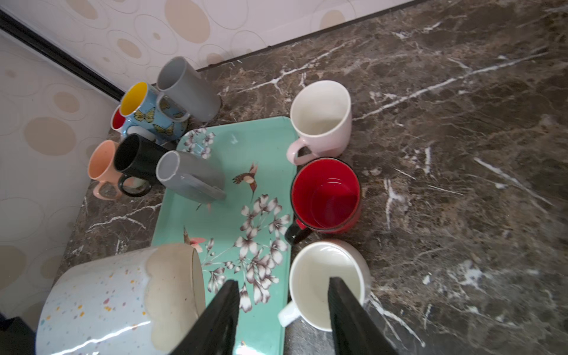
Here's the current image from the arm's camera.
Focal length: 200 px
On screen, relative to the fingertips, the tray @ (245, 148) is higher.
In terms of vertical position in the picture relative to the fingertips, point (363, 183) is further up.
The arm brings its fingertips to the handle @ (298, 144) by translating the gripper 2.0 cm to the right, 0.1 cm up and 20.2 cm forward.
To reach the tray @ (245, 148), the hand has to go left.
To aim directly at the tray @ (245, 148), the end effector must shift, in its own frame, down.
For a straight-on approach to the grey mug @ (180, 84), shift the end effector 20.7 cm to the left and 6.4 cm up.
